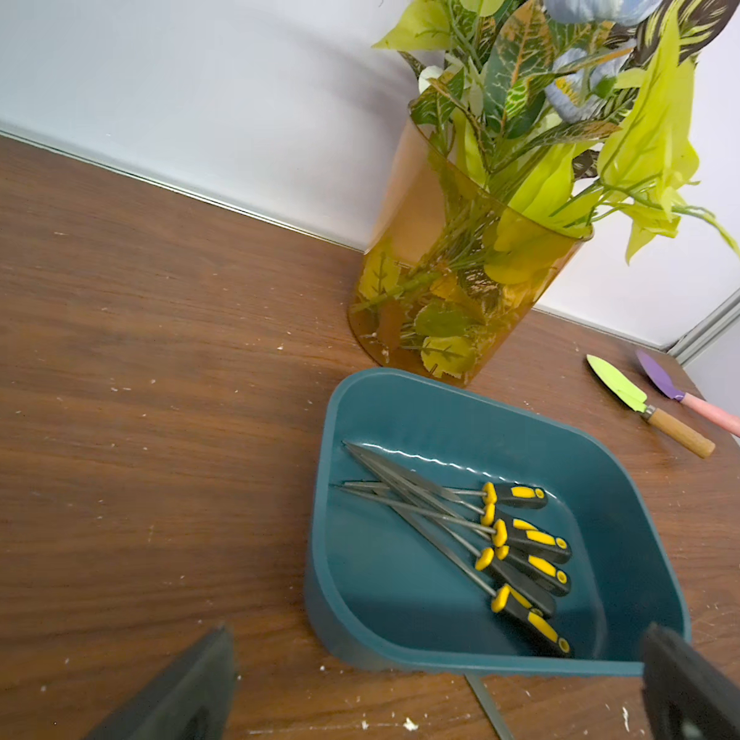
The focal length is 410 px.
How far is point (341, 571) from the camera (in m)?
0.24
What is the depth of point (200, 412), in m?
0.26
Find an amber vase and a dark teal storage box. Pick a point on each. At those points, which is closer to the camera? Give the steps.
Amber vase: pixel (462, 263), depth ≈ 31.7 cm
Dark teal storage box: pixel (396, 610), depth ≈ 24.7 cm
Depths: 24.7 < 31.7
Closer to the camera: dark teal storage box
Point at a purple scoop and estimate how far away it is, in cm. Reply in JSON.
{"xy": [647, 361], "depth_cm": 66.8}
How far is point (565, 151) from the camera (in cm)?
27.4
